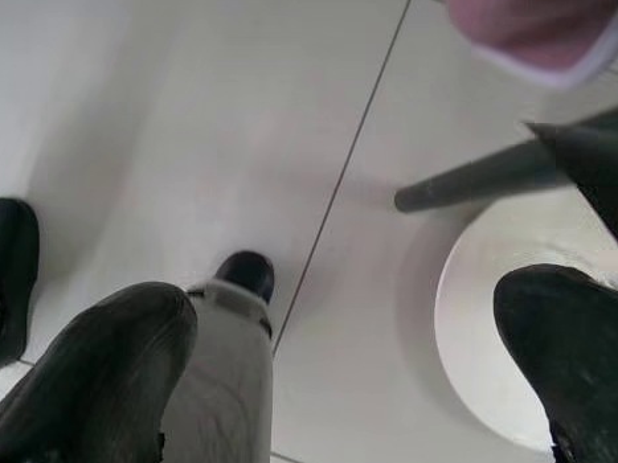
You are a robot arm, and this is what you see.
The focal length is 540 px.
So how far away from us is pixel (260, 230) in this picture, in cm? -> Its depth is about 62.9 centimetres.
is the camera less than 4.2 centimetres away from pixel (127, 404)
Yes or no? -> no
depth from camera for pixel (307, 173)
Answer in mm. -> I'd say 628 millimetres.
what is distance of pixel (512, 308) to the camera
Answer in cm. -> Around 9.7 centimetres.
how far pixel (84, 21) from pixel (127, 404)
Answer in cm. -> approx 64.2 centimetres
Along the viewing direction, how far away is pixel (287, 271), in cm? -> I'd estimate 63.1 centimetres.
